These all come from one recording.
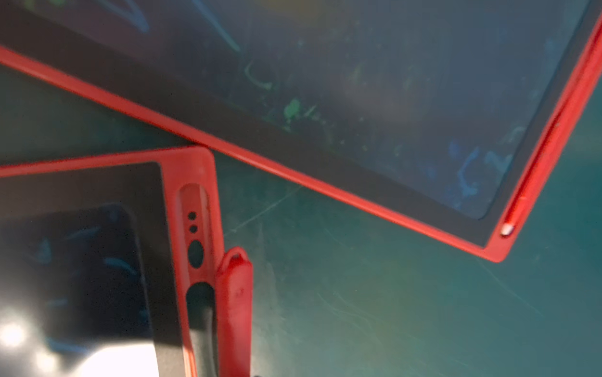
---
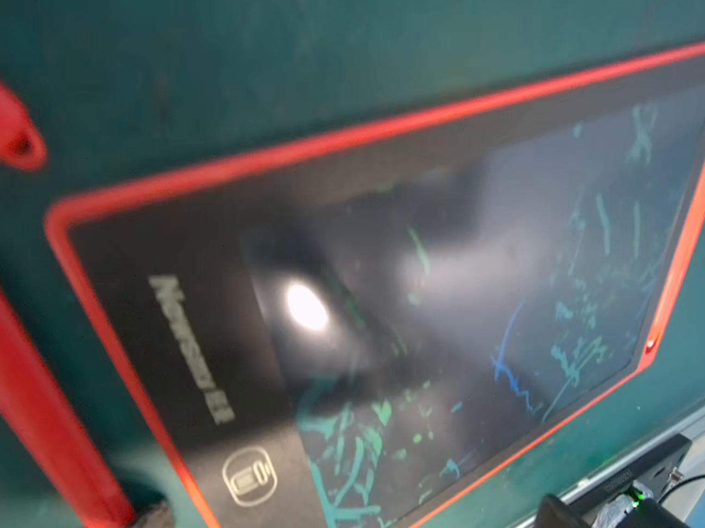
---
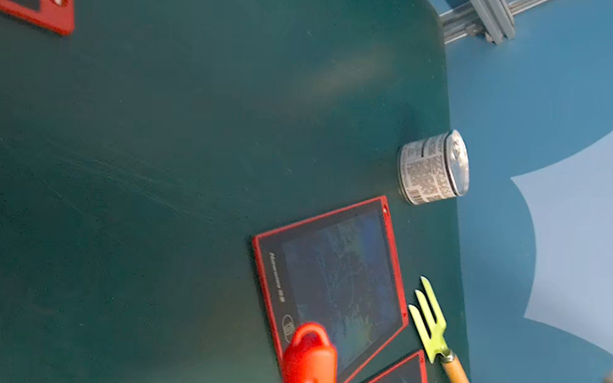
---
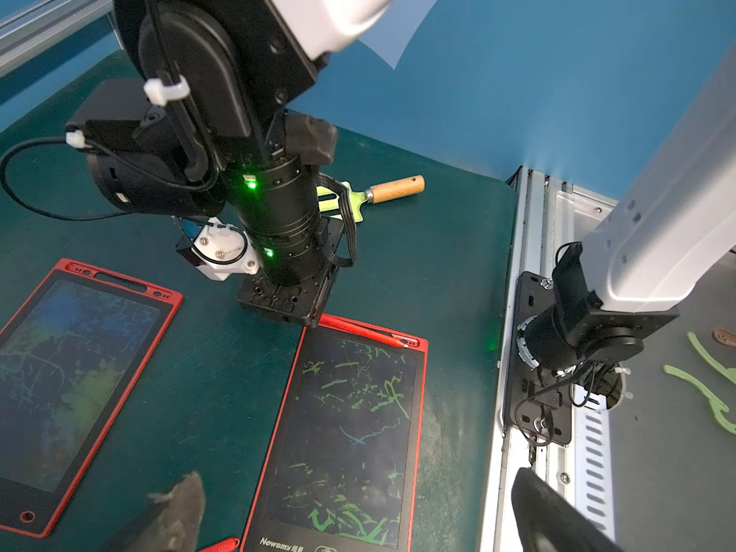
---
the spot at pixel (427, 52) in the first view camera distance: 11.7 cm
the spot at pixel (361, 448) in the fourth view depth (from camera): 29.0 cm
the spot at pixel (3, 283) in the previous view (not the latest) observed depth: 17.1 cm
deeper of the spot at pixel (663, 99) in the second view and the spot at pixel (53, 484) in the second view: the spot at pixel (663, 99) in the second view
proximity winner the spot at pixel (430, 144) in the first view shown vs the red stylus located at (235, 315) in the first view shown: the red stylus located at (235, 315) in the first view shown
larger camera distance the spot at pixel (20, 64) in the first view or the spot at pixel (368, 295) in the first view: the spot at pixel (368, 295) in the first view
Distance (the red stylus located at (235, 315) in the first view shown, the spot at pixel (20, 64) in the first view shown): 7.3 cm
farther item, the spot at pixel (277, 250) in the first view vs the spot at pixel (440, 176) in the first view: the spot at pixel (440, 176) in the first view
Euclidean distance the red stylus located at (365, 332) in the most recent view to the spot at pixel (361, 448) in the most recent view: 11.3 cm
